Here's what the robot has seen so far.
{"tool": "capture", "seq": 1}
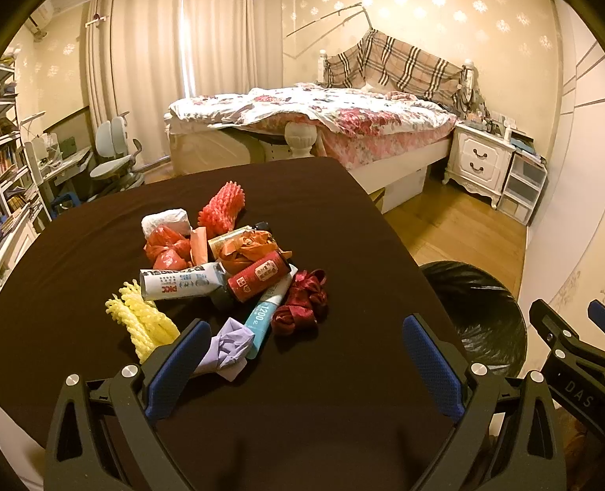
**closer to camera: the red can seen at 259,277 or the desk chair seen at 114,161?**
the red can

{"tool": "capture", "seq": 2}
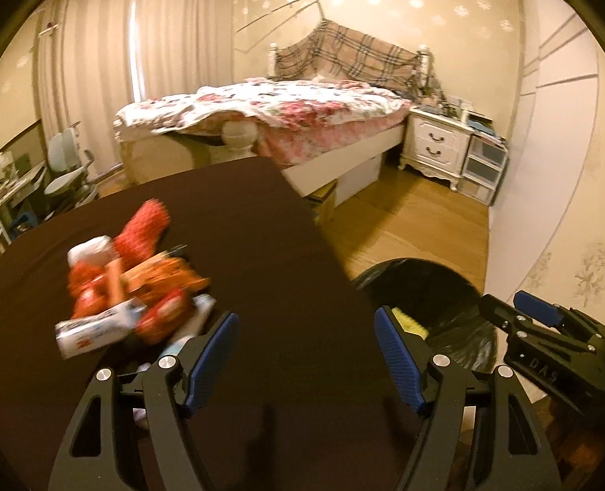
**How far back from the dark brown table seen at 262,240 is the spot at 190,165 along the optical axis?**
54.6 centimeters

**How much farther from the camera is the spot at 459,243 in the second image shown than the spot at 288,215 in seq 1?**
85.2 centimeters

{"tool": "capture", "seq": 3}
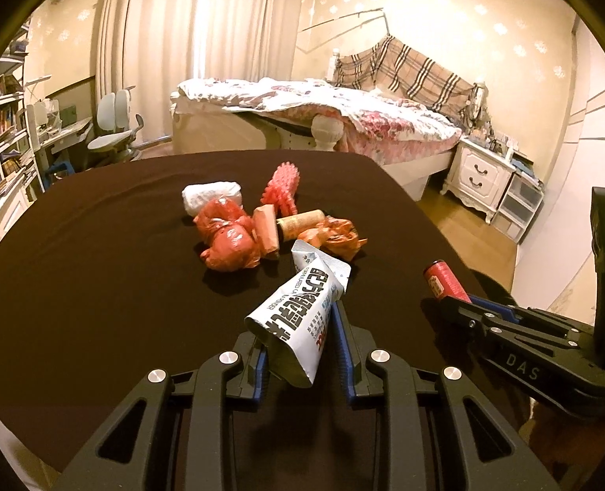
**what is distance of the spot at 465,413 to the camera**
4.4 centimeters

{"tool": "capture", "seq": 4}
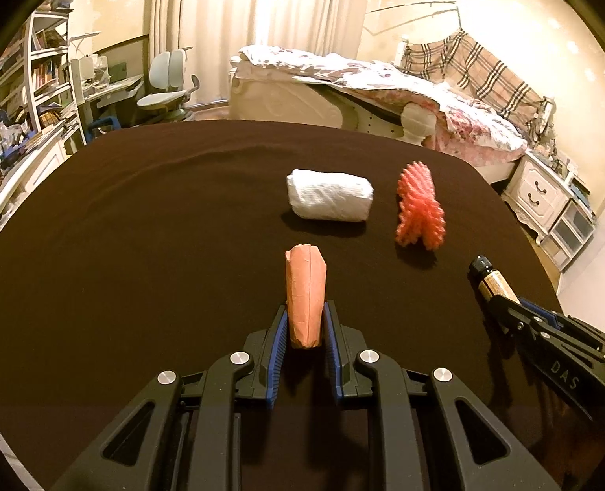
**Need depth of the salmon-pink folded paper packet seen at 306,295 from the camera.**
10.8 centimeters

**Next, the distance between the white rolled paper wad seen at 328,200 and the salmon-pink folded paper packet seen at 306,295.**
9.1 centimeters

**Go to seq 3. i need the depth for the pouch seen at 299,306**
9.6 centimeters

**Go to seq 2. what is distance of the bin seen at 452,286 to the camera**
37.1 centimeters

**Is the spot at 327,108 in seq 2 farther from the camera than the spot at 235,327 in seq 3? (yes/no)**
yes

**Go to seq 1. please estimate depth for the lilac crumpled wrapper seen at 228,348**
14.3 centimeters

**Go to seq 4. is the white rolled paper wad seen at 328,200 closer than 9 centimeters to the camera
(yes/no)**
no

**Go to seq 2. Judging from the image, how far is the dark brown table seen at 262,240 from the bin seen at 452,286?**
34.5 centimeters

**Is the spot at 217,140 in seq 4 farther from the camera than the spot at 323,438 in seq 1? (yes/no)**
yes

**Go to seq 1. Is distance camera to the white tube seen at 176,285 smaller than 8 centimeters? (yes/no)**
no

